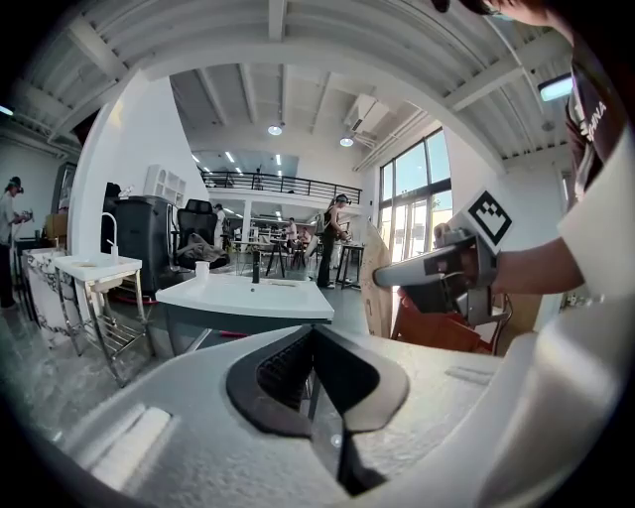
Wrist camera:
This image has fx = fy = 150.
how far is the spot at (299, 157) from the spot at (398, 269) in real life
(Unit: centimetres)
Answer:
777cm.
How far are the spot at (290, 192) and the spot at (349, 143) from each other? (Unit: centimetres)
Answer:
336cm.
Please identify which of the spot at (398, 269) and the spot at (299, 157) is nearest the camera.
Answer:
The spot at (398, 269).
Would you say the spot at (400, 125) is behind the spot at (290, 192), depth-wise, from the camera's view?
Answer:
No.
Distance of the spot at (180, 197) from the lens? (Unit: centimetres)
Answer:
248cm.
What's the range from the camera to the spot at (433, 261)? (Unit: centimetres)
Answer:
14cm.
